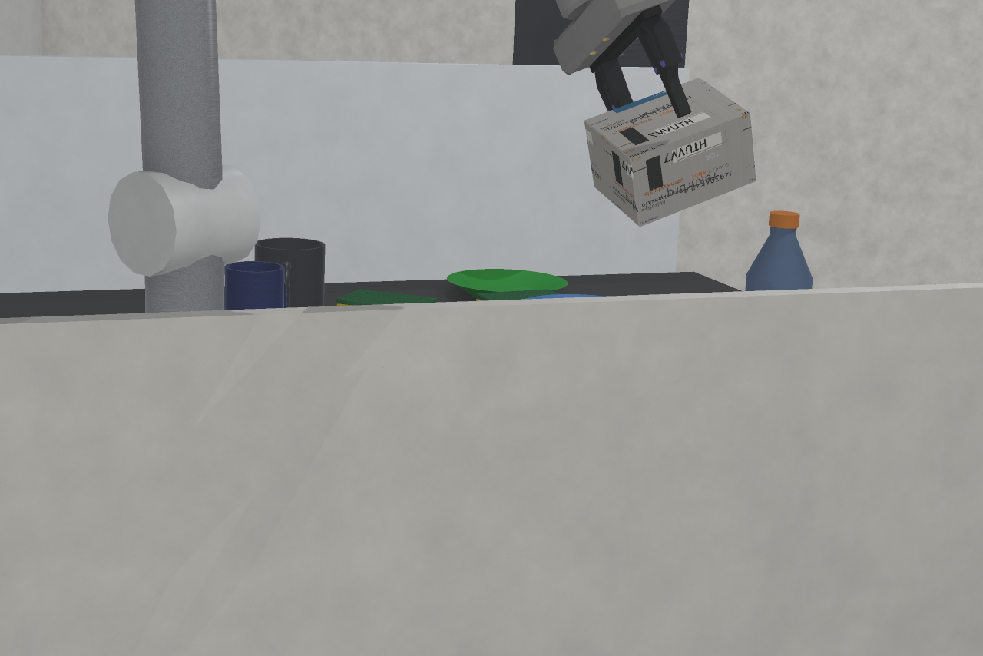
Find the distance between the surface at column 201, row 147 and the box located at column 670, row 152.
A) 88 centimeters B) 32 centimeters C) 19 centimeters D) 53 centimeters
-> D
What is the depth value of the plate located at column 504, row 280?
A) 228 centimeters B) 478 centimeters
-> A
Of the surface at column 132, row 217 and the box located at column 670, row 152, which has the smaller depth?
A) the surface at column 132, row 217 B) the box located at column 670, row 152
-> B
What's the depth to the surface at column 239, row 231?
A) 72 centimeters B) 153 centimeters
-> B
